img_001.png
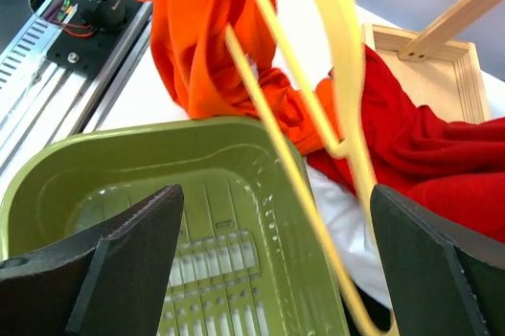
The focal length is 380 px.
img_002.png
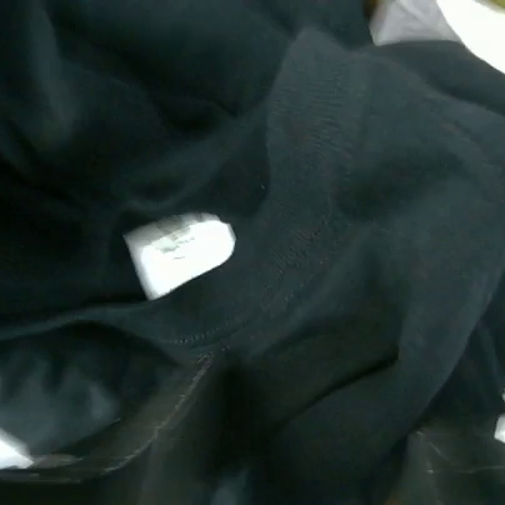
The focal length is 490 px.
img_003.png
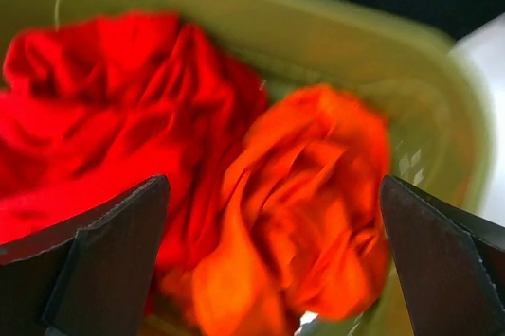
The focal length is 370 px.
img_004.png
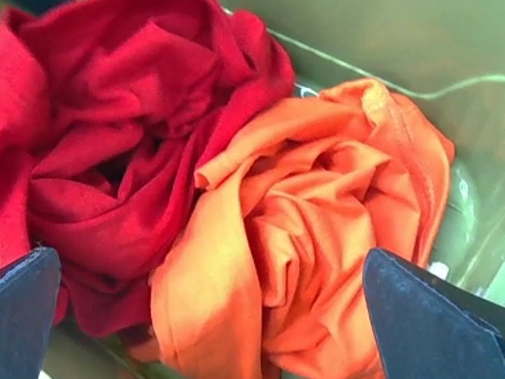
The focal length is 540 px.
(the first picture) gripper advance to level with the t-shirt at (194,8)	18.3 cm
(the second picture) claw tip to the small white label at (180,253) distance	6.6 cm
